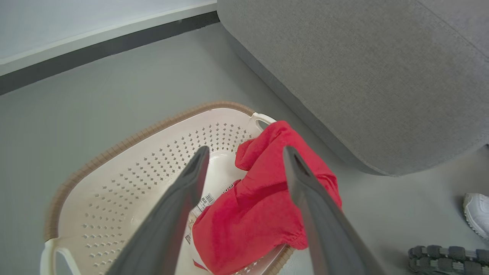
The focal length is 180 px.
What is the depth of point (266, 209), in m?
0.255
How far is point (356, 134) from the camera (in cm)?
31.6
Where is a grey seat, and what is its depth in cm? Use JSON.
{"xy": [374, 65], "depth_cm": 24.5}
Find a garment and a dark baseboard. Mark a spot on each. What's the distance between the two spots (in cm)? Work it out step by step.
Garment: pixel (250, 222), depth: about 26.3 cm
Dark baseboard: pixel (62, 63), depth: about 39.0 cm
Difference in the image plane: about 51.4 cm
Depth difference = 39.0 - 26.3 = 12.7 cm
Total distance = sqrt(difference in the image plane^2 + depth difference^2) = sqrt(51.4^2 + 12.7^2) = 52.9 cm
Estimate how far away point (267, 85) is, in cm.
46.2
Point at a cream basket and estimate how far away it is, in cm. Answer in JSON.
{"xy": [106, 199], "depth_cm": 24.9}
